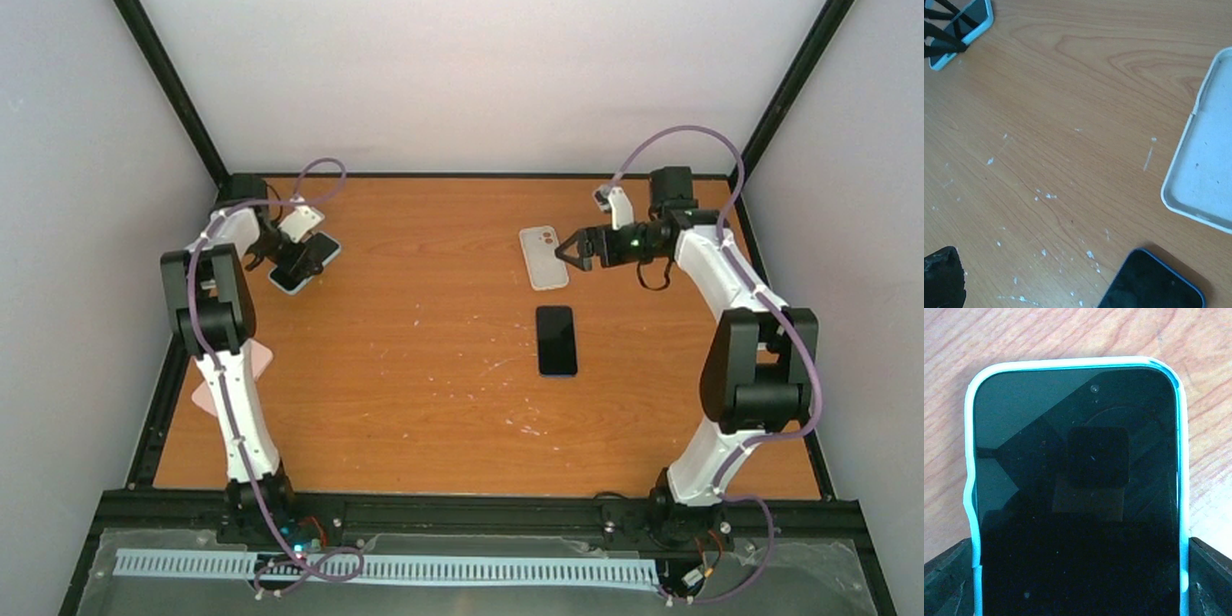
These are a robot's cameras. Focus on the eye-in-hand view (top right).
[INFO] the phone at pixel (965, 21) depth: 20 in
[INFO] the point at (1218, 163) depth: 9 in
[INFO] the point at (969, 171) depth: 16 in
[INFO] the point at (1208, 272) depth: 9 in
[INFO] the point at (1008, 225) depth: 14 in
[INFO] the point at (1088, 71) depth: 14 in
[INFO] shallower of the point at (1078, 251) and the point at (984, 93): the point at (1078, 251)
